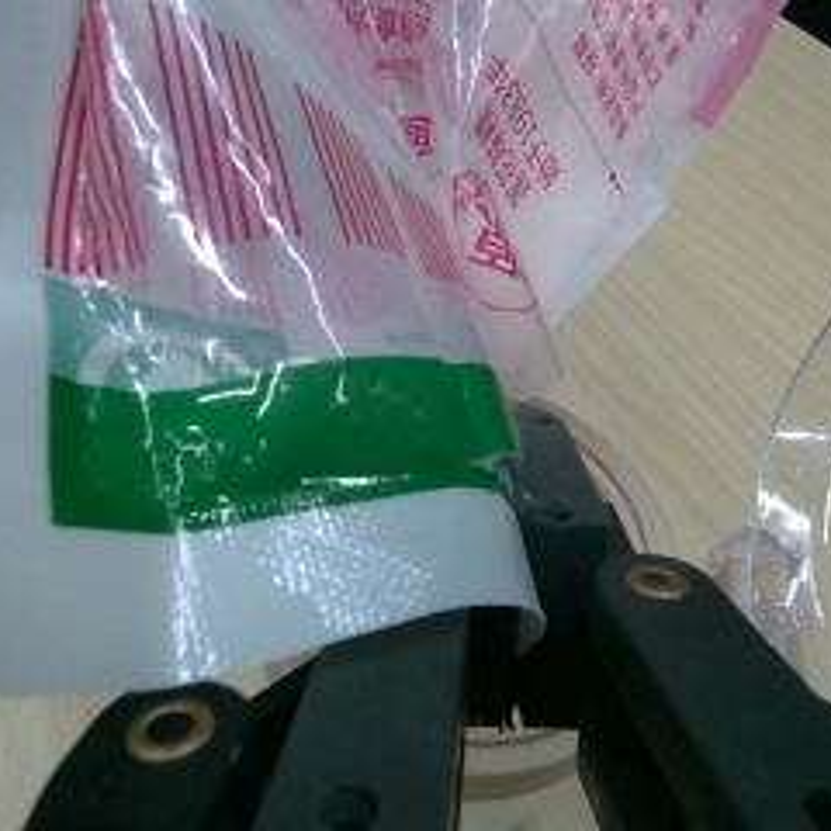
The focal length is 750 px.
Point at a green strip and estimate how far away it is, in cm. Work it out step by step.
Pixel: (285, 441)
Opposite edges: (50, 459), (509, 428)
Size in pixels = √((509 − 50)² + (459 − 428)²) = 460 px
True size ≈ 5.1 cm
Depth = focal length × true size / size in pixels = 750 × 5.1 / 460 = 8.3 cm
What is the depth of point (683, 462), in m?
0.27
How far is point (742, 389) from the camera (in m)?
0.30
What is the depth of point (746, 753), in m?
0.05
